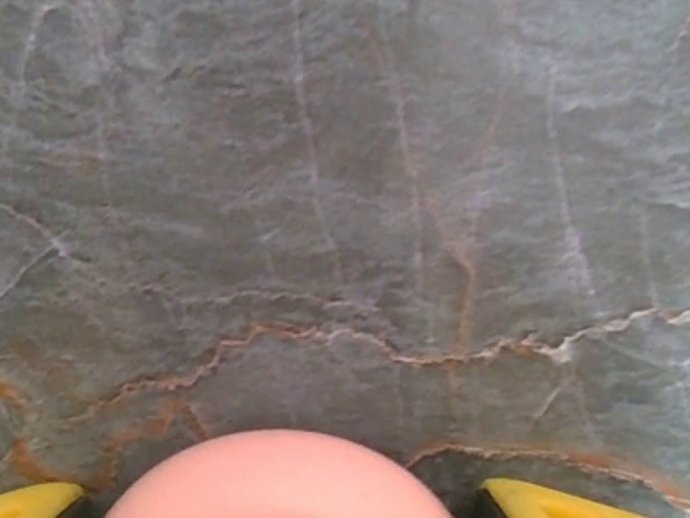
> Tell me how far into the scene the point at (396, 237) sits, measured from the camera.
0.083 m
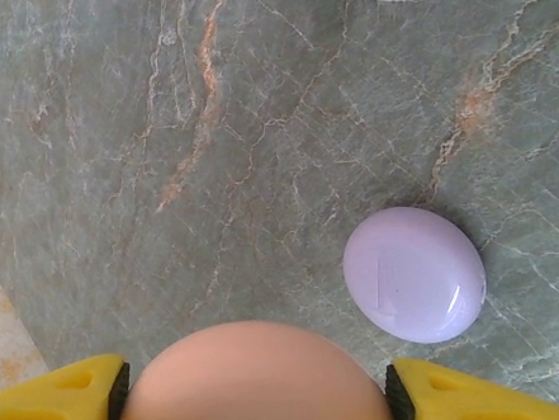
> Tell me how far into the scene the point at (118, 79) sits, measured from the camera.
0.255 m
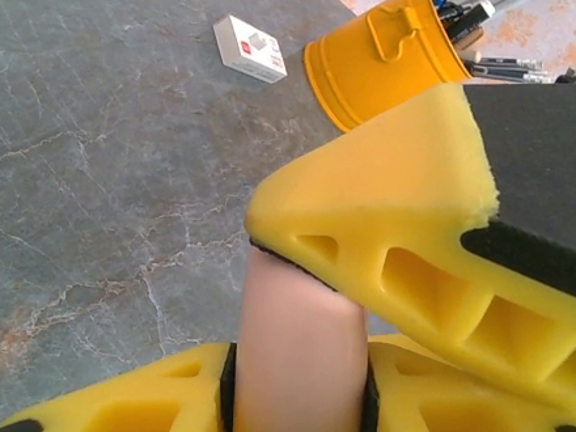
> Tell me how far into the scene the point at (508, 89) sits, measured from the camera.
0.084 m
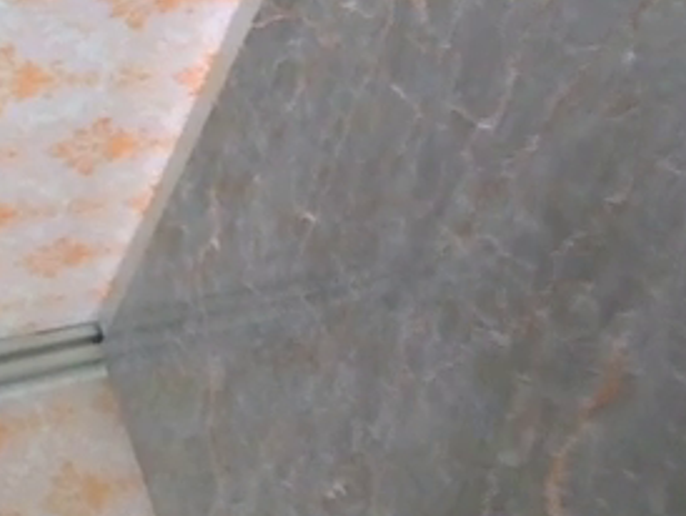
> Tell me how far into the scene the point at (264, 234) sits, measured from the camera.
0.526 m
